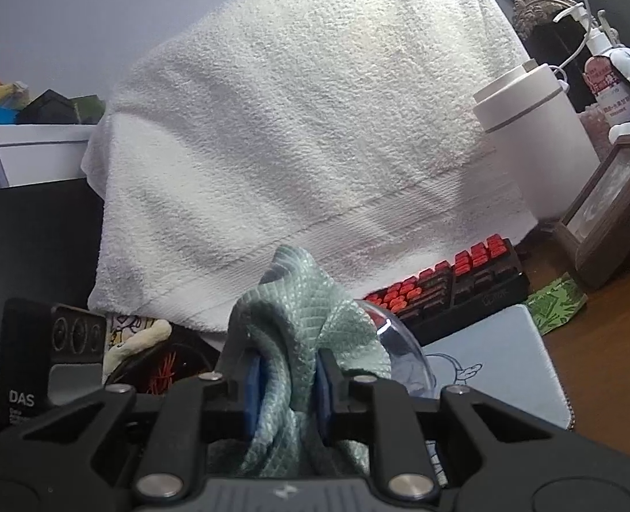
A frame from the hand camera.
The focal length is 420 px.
> how about the spot at (x=16, y=198), is it farther than 80cm from the camera
A) No
B) Yes
A
> how about the spot at (x=298, y=149), is it farther than 88cm from the camera
A) Yes
B) No
B
> how about the spot at (x=306, y=417), is it farther than 7cm from the camera
A) No
B) Yes
B
> how about the spot at (x=161, y=4), is it farther than 120cm from the camera
A) Yes
B) No
B
> how about the spot at (x=551, y=34), is it farther than 24cm from the camera
A) Yes
B) No
A
> how about the spot at (x=353, y=184), is it farther than 90cm from the camera
A) No
B) Yes
A
